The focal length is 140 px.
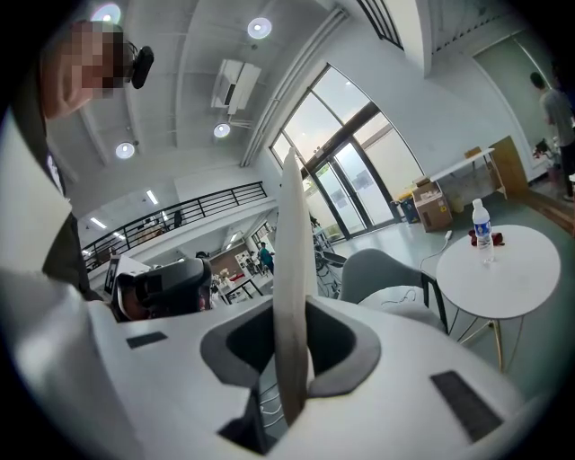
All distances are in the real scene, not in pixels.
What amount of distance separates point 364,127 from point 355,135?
296 millimetres

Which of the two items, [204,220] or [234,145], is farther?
[234,145]

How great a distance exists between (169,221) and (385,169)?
666.4 cm

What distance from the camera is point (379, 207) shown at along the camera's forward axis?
3.047 meters

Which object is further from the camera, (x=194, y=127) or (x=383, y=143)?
(x=194, y=127)

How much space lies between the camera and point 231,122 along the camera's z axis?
377.2 cm

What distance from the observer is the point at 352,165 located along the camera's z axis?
3132mm

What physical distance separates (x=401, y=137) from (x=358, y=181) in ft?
4.762

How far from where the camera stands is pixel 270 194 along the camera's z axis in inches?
209.75

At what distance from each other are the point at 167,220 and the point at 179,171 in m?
1.964

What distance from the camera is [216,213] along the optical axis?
3951 mm

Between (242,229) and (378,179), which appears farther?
(242,229)

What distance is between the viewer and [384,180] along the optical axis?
2.724m

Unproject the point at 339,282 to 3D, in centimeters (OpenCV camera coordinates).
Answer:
(69.7, 79.9, 186.7)

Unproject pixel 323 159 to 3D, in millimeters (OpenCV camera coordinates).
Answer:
(897, -1938, 3518)

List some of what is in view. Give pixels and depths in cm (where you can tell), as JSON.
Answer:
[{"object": "chair", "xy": [387, 268], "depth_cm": 63.3}, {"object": "cushion", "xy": [292, 260]}]

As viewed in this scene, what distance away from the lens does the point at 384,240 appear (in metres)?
2.544

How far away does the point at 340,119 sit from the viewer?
110.51 inches
